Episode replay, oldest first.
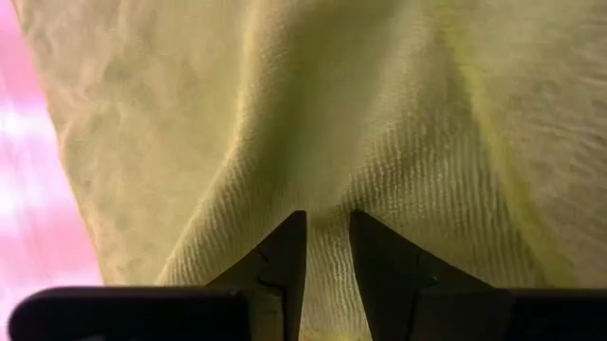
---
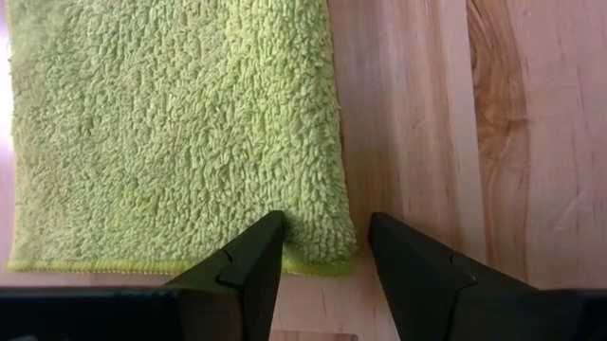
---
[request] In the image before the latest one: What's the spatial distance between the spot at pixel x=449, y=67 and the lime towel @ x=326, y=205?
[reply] ~5.9cm.
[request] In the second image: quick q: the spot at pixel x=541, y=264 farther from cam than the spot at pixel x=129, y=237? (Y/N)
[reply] N.
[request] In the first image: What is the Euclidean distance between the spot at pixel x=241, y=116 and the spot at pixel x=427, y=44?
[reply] ~7.0cm.
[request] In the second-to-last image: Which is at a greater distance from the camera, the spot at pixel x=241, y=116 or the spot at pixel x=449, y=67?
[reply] The spot at pixel x=241, y=116.
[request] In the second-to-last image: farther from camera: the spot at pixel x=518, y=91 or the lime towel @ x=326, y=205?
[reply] The lime towel @ x=326, y=205.
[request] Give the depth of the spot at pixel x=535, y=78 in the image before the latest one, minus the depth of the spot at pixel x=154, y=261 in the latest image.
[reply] -4.0cm.
